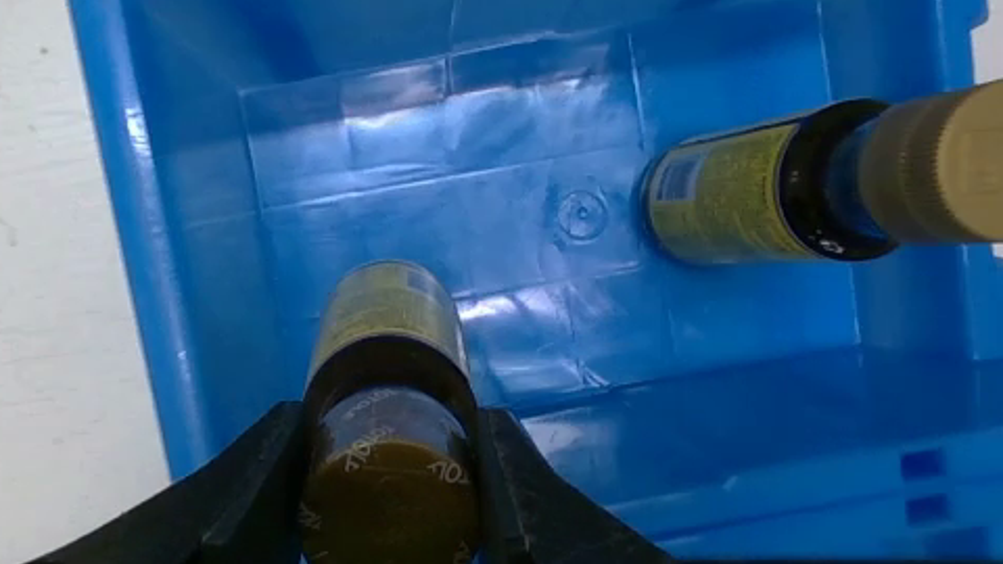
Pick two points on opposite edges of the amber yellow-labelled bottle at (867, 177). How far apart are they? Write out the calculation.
Actual span ≈ 3.4 cm
Edge pixels: (858, 102), (878, 255)
Apparent span = √((878 - 858)² + (255 - 102)²) = 154 px
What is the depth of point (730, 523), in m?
0.189
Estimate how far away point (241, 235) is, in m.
0.249
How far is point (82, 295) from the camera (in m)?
0.292
